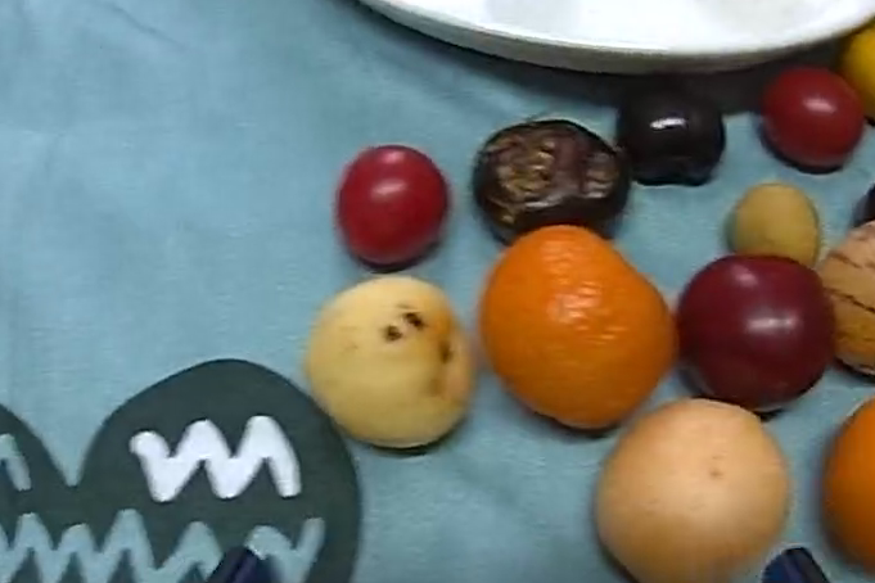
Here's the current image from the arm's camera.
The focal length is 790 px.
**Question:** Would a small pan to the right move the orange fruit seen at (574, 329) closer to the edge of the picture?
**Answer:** No.

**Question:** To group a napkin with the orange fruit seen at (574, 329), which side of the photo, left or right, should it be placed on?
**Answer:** Right.

